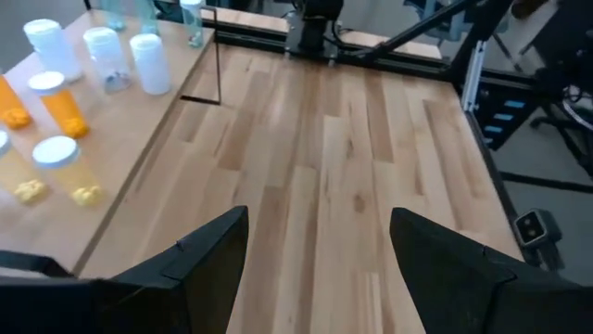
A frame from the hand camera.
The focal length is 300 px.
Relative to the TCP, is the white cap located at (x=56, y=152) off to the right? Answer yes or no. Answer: No
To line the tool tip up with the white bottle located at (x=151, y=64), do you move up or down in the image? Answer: Up
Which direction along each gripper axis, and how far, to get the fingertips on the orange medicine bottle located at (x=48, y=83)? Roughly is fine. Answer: Left: 226mm, then up: 37mm, then forward: 168mm
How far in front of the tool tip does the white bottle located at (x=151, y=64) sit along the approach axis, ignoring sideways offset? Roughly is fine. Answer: Approx. 254mm
